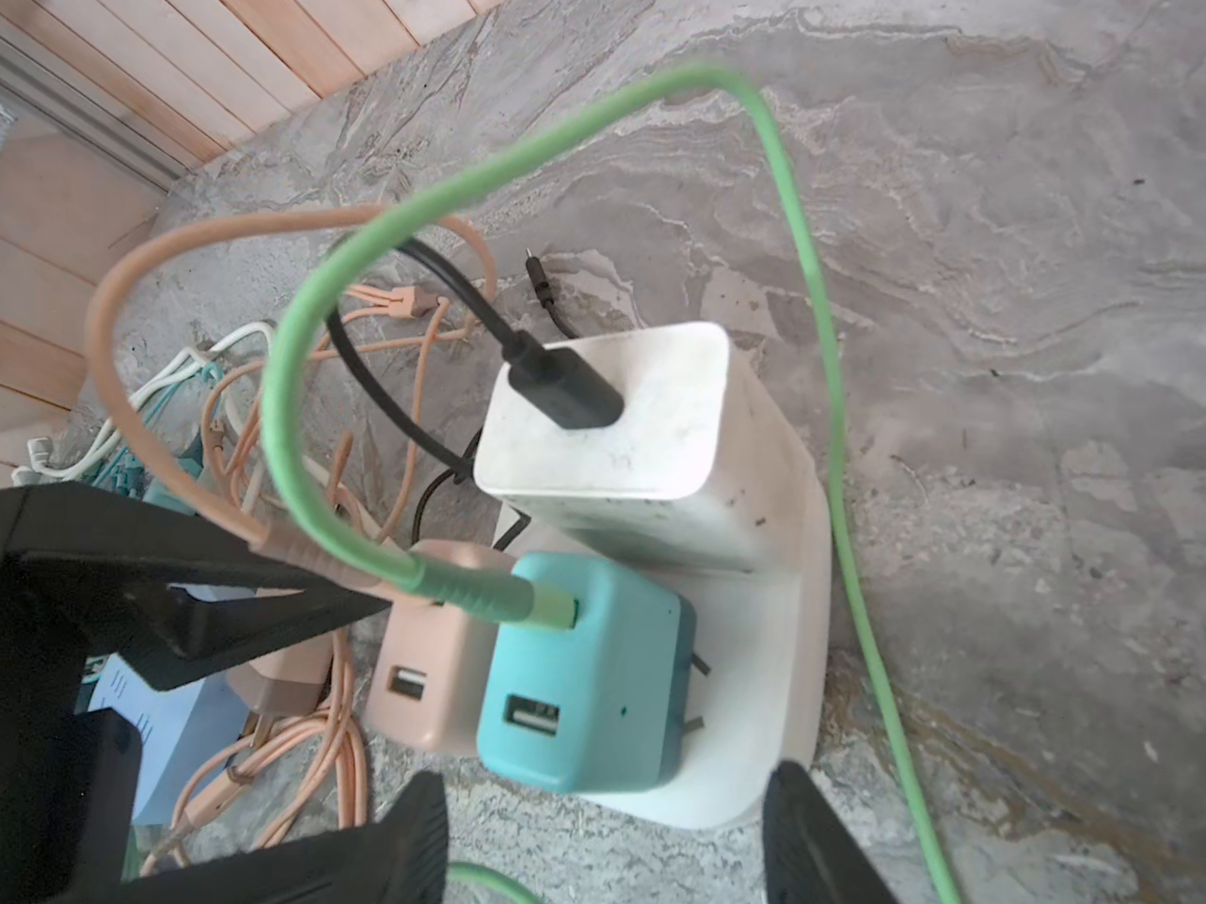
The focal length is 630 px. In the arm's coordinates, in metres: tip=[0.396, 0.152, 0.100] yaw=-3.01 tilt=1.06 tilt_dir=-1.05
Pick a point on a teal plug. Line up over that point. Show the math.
Teal plug: at (579, 673)
Going straight down, the gripper lands at: (723, 796)
Gap right in the picture ≈ -0.008 m
Gap up in the picture ≈ 0.019 m
Picture right, in the arm's axes = (cos(yaw), sin(yaw)) = (cos(-3.01), sin(-3.01)) = (-0.991, -0.131)
Picture up, in the arm's axes = (-sin(yaw), cos(yaw)) = (0.131, -0.991)
Move = gap right * picture right + gap up * picture up = -0.008 * (-0.991, -0.131) + 0.019 * (0.131, -0.991) = (0.010, -0.018) m
Goal = tip + move = (0.396, 0.152) + (0.010, -0.018) = (0.406, 0.134) m
Length of the move = sqrt(0.010^2 + (-0.018)^2) = 0.021 m
Lined up before the move (within 0.02 m)? 0.021 >= 0.02, so no
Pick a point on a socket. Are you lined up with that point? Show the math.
Socket: at (747, 673)
Going straight down, the gripper lands at: (723, 796)
Gap right in the picture ≈ 0.008 m
Gap up in the picture ≈ 0.023 m
Picture right, in the arm's axes = (cos(yaw), sin(yaw)) = (cos(-3.01), sin(-3.01)) = (-0.991, -0.131)
Picture up, in the arm's axes = (-sin(yaw), cos(yaw)) = (0.131, -0.991)
Move = gap right * picture right + gap up * picture up = 0.008 * (-0.991, -0.131) + 0.023 * (0.131, -0.991) = (-0.005, -0.024) m
Goal = tip + move = (0.396, 0.152) + (-0.005, -0.024) = (0.391, 0.128) m
Length of the move = sqrt((-0.005)^2 + (-0.024)^2) = 0.025 m
Lined up (within 0.02 m)? 0.025 >= 0.02, so no
